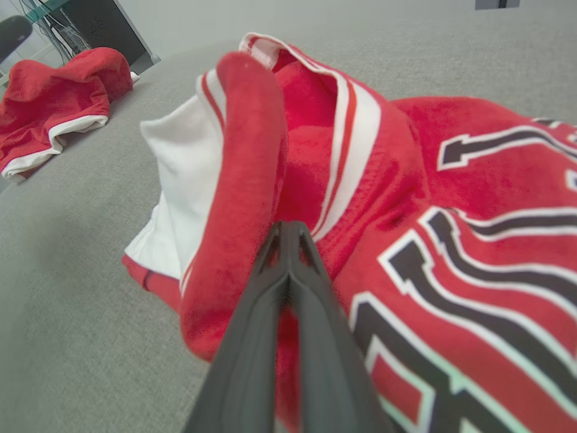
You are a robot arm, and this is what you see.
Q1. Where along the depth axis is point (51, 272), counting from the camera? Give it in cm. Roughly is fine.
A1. 22 cm.

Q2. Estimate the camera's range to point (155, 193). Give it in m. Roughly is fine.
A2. 0.22 m.

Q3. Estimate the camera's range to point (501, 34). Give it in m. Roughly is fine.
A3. 0.21 m.

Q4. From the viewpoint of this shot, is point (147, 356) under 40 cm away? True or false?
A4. True.

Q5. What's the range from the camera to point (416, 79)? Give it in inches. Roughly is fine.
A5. 8 in.

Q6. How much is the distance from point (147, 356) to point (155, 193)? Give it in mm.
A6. 115 mm.

